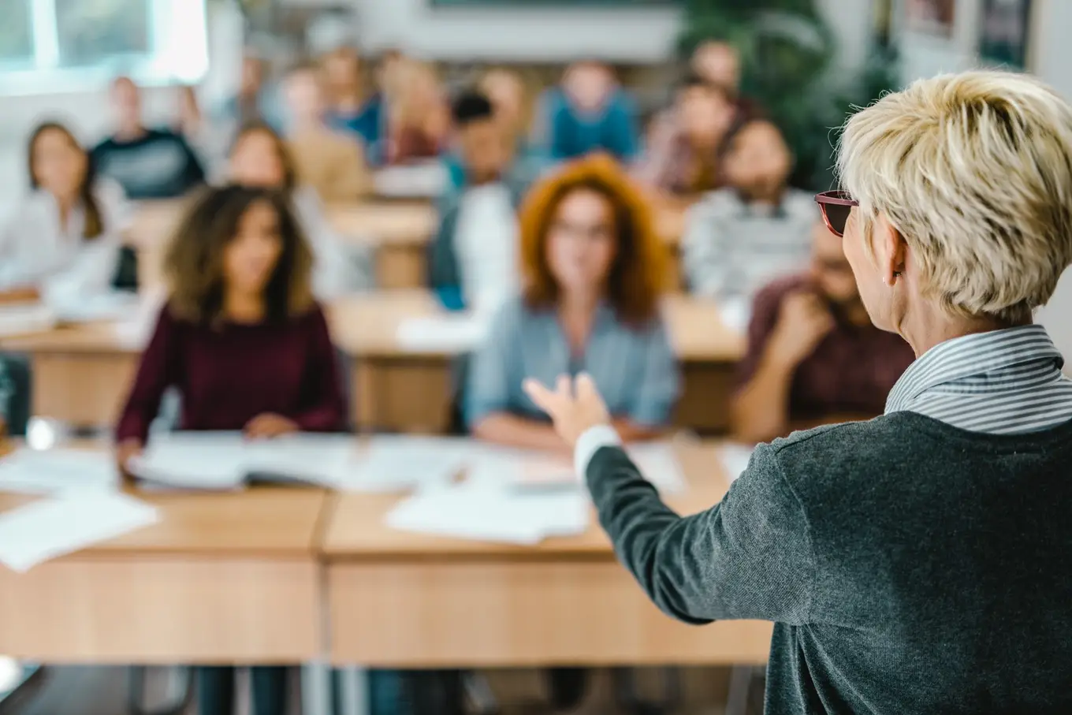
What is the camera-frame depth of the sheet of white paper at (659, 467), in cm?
236.9
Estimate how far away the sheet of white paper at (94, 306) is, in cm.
371.7
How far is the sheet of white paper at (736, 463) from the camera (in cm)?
245.3
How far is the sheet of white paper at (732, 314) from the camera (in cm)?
367.6
